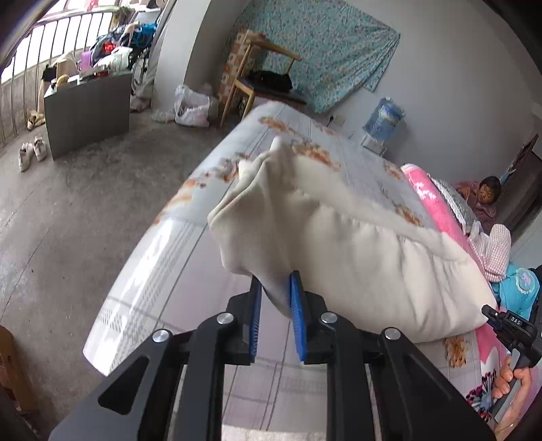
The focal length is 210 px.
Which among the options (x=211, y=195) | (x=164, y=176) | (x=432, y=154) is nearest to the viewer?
(x=211, y=195)

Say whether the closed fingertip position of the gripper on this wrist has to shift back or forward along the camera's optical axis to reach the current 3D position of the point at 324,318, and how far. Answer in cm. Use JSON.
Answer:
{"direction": "back", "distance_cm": 5.8}

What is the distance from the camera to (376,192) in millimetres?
434

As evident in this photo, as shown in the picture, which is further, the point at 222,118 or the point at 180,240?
the point at 222,118

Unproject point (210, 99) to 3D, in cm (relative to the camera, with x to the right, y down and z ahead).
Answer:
(-44.0, -94.0, 126.8)

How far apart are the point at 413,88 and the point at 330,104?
0.88 meters

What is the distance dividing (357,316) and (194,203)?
0.636 ft

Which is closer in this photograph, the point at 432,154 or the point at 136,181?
the point at 136,181

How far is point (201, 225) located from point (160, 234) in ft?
0.14

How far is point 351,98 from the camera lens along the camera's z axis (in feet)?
4.93

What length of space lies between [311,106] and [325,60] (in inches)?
18.16

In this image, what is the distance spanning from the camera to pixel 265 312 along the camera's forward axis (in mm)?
164

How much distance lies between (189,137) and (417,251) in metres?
1.29

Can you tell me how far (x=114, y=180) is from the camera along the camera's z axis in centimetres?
73.3

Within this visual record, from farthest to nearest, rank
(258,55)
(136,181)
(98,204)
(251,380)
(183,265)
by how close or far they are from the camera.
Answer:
(258,55) > (136,181) > (98,204) > (183,265) > (251,380)

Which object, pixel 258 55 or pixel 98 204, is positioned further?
pixel 258 55

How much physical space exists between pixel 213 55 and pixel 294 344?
184.6cm

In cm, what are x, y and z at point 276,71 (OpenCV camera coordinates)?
(4.5, -135.0, 141.9)

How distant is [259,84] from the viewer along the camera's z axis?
41.83 inches

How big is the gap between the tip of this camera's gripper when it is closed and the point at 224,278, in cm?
5.1

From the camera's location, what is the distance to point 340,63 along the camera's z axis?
1292 millimetres

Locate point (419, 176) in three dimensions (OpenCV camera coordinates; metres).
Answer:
(0.620, -0.217, 0.687)

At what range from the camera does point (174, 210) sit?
0.20m

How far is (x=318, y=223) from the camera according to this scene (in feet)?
0.67

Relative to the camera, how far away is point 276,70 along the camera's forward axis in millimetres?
1412

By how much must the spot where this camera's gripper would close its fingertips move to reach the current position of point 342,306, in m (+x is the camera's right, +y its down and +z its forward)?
(0.059, 0.029, 0.023)

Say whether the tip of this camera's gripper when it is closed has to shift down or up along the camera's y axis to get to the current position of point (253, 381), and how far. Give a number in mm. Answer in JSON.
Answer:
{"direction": "down", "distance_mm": 78}
